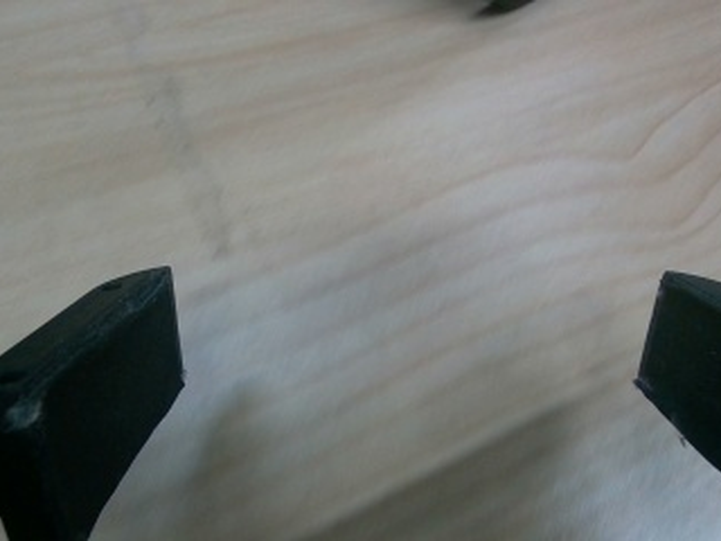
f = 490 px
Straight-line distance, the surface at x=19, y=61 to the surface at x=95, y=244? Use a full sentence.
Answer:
Going straight from the surface at x=19, y=61 to the surface at x=95, y=244 covers 0.083 m.
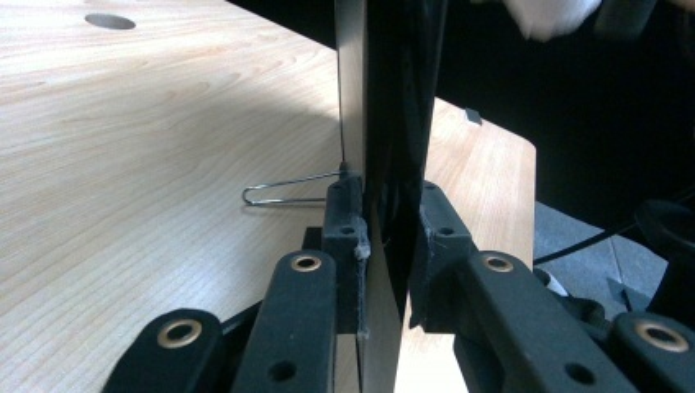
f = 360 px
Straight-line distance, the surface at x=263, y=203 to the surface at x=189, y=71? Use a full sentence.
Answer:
Going straight from the surface at x=263, y=203 to the surface at x=189, y=71 covers 0.213 m.
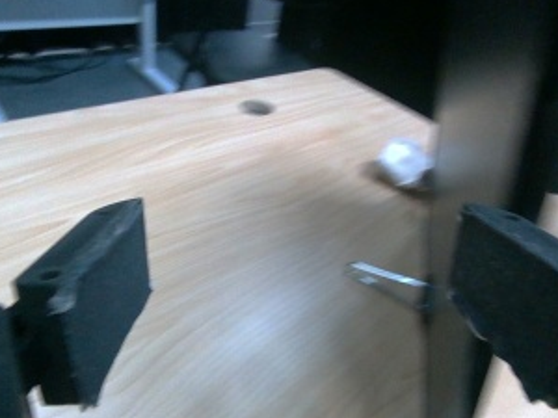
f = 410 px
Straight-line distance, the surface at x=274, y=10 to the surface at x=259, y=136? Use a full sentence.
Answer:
Going straight from the surface at x=274, y=10 to the surface at x=259, y=136 covers 2.565 m.
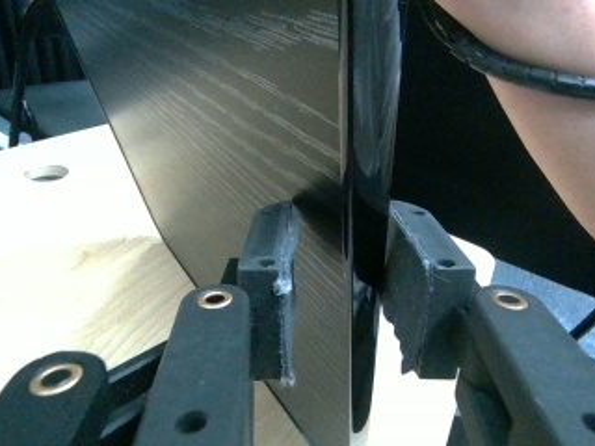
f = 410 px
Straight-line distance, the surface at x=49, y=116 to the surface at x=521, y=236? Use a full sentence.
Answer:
Going straight from the surface at x=49, y=116 to the surface at x=521, y=236 covers 1.320 m.
